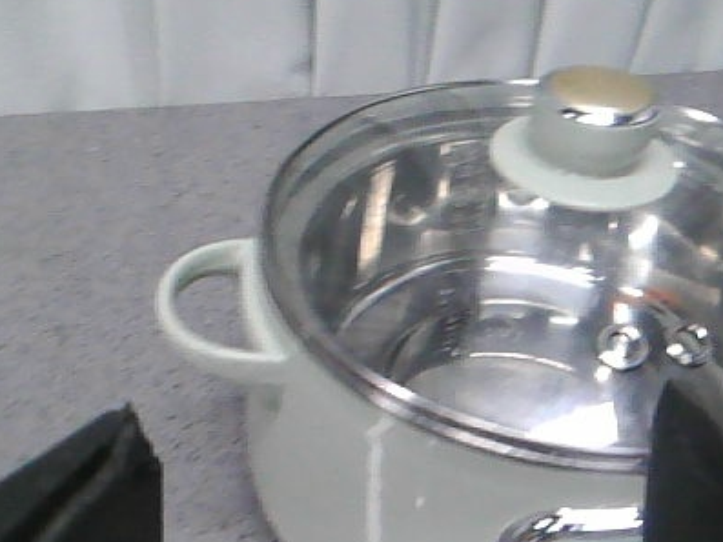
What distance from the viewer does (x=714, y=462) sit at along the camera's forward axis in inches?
3.77

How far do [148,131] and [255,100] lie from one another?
0.09 m

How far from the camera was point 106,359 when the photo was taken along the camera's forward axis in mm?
475

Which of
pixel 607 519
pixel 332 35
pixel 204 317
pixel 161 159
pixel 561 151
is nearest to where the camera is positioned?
pixel 607 519

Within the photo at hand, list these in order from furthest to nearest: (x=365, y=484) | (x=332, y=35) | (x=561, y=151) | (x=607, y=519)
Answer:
(x=332, y=35), (x=561, y=151), (x=365, y=484), (x=607, y=519)

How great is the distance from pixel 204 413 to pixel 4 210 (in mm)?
225

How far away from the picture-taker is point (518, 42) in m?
0.75

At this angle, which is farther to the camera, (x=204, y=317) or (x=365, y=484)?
(x=204, y=317)

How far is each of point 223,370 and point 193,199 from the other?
0.31 metres

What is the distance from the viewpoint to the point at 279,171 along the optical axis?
362 mm

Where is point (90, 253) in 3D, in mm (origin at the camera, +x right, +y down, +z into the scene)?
(-161, -10, 547)

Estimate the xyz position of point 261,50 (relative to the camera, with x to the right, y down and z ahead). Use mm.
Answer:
(-75, -168, 688)

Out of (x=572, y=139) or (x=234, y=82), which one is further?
(x=234, y=82)

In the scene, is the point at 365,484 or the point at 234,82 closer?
the point at 365,484

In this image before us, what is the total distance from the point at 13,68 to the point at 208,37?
5.38 inches

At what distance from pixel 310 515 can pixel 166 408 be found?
150 millimetres

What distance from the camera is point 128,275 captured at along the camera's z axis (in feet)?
1.75

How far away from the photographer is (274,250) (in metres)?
0.32

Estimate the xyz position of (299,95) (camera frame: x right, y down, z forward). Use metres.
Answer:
(-0.049, -0.140, 0.722)

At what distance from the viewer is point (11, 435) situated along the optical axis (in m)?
0.43

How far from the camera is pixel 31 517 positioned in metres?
0.08

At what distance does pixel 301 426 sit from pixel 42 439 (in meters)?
0.18

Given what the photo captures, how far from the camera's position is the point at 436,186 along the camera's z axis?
1.330 feet
